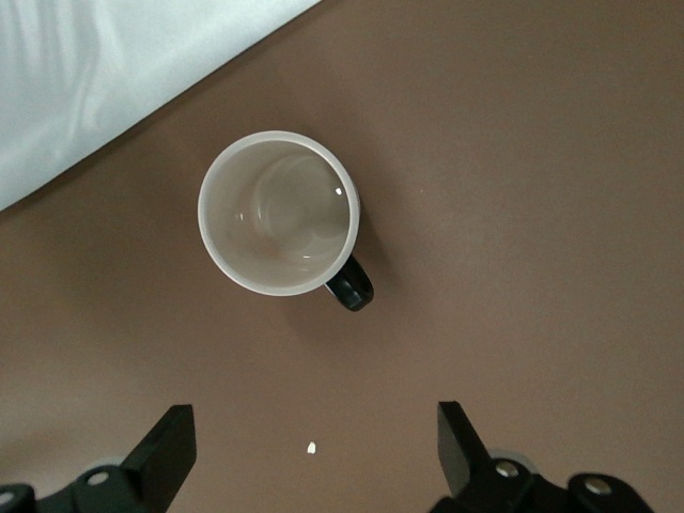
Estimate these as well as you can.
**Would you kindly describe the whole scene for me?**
The view looks down on a plain brown surface with a white-rimmed mug that has a dark handle. A pale, shiny surface fills the upper left corner, and a tiny white speck lies below the mug. Two black gripper fingers reach in from the bottom edge.

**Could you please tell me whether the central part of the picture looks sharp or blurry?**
It looks reasonably sharp, with clear edges.

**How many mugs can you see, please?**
One mug

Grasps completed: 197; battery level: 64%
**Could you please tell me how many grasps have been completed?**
197 grasps

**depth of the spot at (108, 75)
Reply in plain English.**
The camera is separated from the spot at (108, 75) by 32.3 centimeters.

